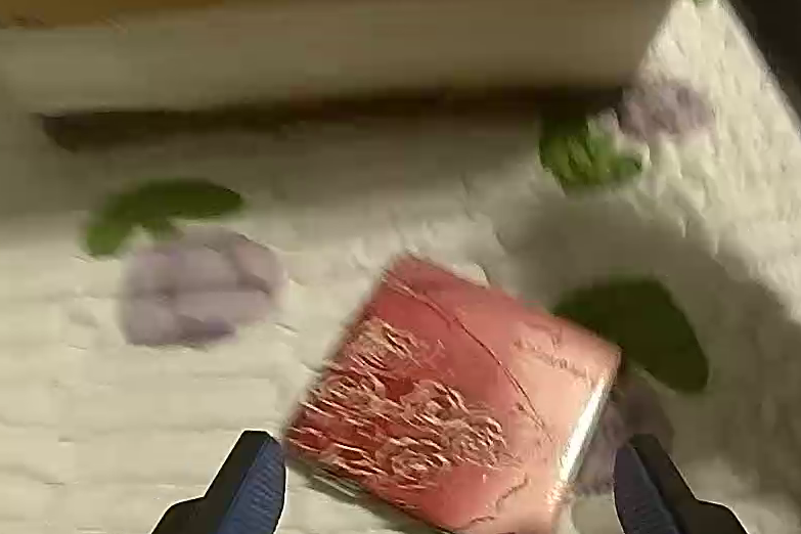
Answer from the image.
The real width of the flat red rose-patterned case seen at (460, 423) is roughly 6.6 centimeters.
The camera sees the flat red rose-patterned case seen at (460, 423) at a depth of 14.7 centimeters.
